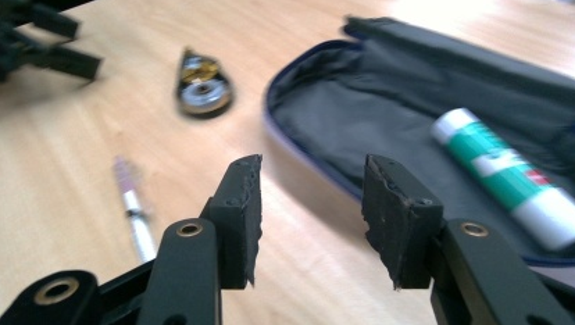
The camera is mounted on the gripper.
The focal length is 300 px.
Query: Calculate the distance from point (100, 271) to the glue stick @ (507, 178). Report lengths in cm.
Result: Straight line: 24 cm.
Query: Could you estimate how far point (100, 271) is from the camera (cm)?
Result: It's about 18 cm away.
Query: Find the depth of point (115, 146). Report lengths in cm.
Result: I'd say 24 cm.
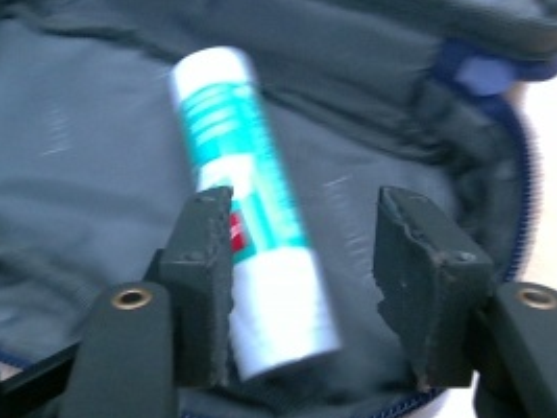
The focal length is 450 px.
Query: Calculate the distance from point (280, 176) to point (487, 383). Report lengths in cm.
Result: Straight line: 7 cm.
Query: Could you estimate how far the glue stick @ (249, 191) is from the camera (cm)?
Result: It's about 11 cm away.
Query: Find the depth of point (74, 203). Report lengths in cm.
Result: I'd say 14 cm.
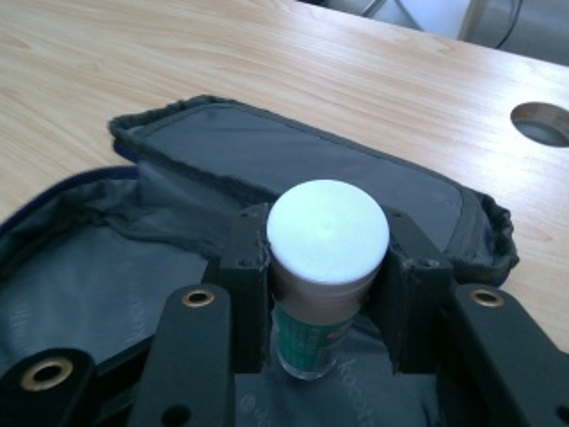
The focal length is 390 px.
Query: Calculate the distance from the open grey pencil case @ (89, 267) to the white cap @ (326, 233). Report lengths in cm.
Result: Straight line: 16 cm.
Query: Could you estimate how far the open grey pencil case @ (89, 267) is from the camera (cm)?
Result: It's about 20 cm away.
Query: Find the depth of the white cap @ (326, 233). Report lengths in cm.
Result: I'd say 9 cm.
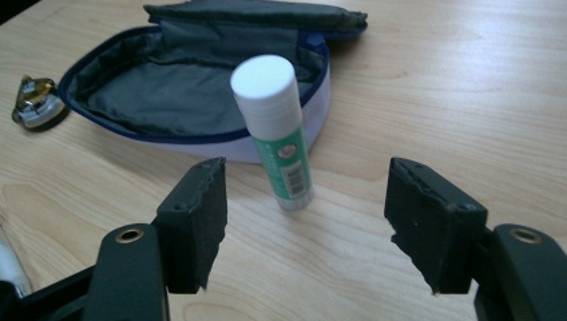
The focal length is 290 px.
Query: Calculate the distance from the glue stick @ (276, 131) to point (494, 286). Report lengths in cm.
Result: Straight line: 9 cm.
Query: Could you estimate how far point (121, 145) is from the camera (cm)?
Result: It's about 25 cm away.
Query: Find the depth of the glue stick @ (276, 131). Report lengths in cm.
Result: I'd say 12 cm.
